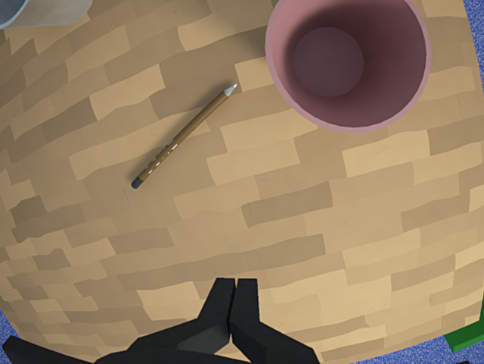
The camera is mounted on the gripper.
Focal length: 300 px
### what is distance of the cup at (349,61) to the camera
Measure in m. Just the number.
0.197

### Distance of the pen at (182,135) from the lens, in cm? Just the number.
23.0

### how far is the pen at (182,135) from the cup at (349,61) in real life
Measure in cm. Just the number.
14.0

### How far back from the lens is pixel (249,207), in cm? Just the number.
24.8

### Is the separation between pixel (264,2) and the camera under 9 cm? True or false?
false

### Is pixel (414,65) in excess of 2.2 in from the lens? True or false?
true

